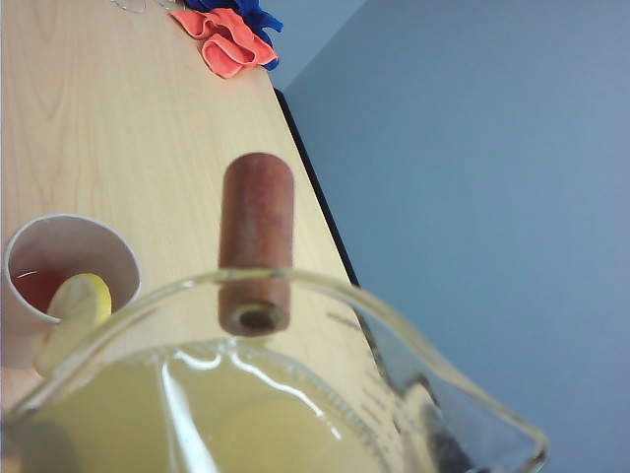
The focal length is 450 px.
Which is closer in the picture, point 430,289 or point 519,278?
point 519,278

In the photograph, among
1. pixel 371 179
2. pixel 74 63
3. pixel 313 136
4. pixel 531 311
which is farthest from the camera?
pixel 313 136

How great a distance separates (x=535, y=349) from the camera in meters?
1.467

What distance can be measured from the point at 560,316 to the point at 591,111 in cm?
66.3

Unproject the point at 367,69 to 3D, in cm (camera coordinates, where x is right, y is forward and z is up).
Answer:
(22.6, 215.7, 79.5)

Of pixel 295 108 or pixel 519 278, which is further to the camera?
pixel 295 108

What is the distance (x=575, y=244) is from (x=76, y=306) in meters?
1.505

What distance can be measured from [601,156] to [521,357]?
0.691m

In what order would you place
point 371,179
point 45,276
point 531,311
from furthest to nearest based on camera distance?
point 371,179, point 531,311, point 45,276

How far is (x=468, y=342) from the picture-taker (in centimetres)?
162.9

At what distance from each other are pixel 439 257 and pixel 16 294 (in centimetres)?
164.0

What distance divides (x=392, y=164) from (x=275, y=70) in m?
0.941

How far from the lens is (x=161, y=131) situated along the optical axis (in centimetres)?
53.4

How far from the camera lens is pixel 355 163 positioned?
2.129 metres

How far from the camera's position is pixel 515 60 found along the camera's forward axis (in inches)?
64.96

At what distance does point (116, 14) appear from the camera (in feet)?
1.964

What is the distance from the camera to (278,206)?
0.102 metres

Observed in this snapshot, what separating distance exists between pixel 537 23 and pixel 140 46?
1.524 meters

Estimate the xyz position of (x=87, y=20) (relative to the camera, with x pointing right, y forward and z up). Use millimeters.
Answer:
(-285, 548, 262)

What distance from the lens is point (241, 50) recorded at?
736mm

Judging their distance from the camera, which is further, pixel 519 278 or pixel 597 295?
pixel 519 278

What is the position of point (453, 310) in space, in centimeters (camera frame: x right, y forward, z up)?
(49.7, 168.1, -28.4)

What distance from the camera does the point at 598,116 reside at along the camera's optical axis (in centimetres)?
142.6
